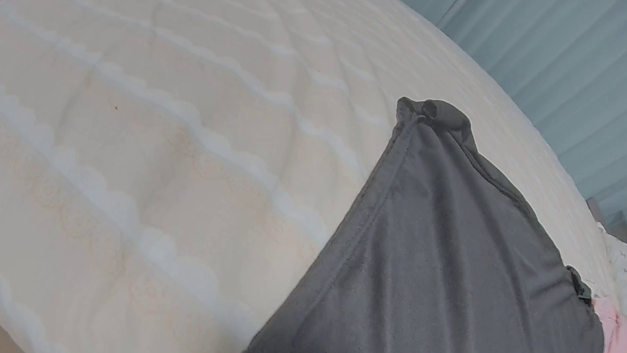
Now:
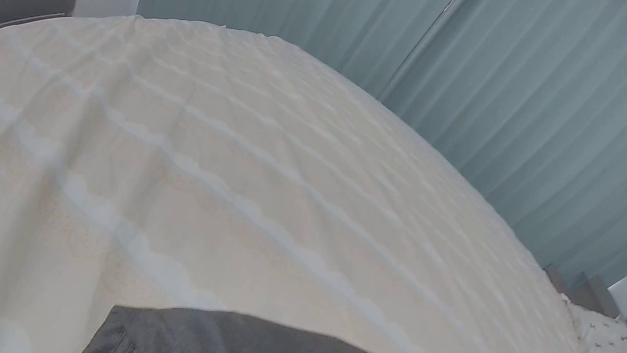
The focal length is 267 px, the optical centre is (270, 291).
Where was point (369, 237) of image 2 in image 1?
hidden
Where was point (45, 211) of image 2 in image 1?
[340, 66]
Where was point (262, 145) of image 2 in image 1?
[398, 59]
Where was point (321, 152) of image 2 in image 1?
[424, 68]
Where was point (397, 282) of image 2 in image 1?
[476, 139]
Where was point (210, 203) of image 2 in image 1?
[395, 82]
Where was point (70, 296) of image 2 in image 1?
[372, 99]
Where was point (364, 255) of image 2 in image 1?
hidden
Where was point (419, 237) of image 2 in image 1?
[484, 125]
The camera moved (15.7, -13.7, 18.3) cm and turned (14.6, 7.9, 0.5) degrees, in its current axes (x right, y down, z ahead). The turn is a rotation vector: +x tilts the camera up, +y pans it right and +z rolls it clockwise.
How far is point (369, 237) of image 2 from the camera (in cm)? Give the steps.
Same point in image 1: hidden, so can't triangulate
Estimated depth ≈ 22.8 cm
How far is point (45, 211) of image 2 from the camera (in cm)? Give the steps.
Same point in image 1: (340, 66)
Lens distortion: too large to triangulate
Estimated depth ≈ 11.2 cm
